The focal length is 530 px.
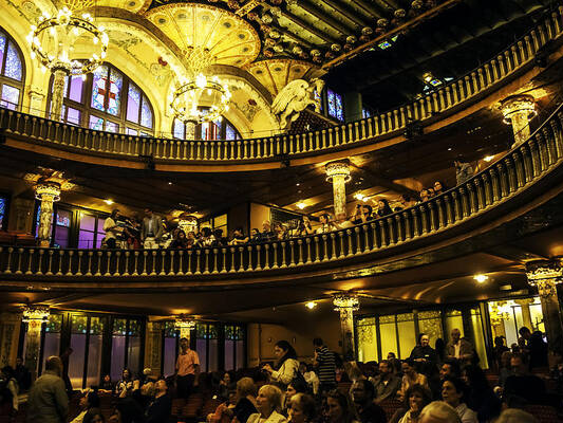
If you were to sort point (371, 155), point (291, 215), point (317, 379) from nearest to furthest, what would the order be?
point (317, 379) → point (371, 155) → point (291, 215)

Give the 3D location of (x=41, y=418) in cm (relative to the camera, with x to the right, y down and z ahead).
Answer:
(-252, 217, 556)

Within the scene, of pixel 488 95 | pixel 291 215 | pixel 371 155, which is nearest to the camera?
pixel 488 95

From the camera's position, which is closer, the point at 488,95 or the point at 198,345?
the point at 488,95

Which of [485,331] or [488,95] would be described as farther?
[485,331]

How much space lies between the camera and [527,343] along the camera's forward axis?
10594mm

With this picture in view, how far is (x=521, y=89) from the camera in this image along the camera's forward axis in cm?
1308

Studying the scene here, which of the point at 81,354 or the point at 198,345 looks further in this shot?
the point at 198,345

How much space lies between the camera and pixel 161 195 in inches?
763

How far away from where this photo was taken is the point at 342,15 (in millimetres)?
19228

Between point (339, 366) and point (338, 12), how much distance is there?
525 inches

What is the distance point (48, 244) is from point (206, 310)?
6.35 m

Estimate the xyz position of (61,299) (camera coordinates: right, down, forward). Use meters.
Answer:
(-6.51, 2.62, 15.71)

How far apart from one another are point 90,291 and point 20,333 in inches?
157

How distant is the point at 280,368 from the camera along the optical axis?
20.6 ft

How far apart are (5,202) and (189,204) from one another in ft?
20.8

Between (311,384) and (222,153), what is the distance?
11107 millimetres

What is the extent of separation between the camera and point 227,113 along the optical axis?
2241 centimetres

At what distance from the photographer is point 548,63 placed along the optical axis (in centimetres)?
1214

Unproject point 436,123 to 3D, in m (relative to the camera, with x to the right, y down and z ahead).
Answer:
(4.44, -2.52, 15.13)

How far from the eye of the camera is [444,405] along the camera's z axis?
252 centimetres

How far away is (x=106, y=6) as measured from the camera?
697 inches

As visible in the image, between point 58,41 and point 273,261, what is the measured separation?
8950 millimetres
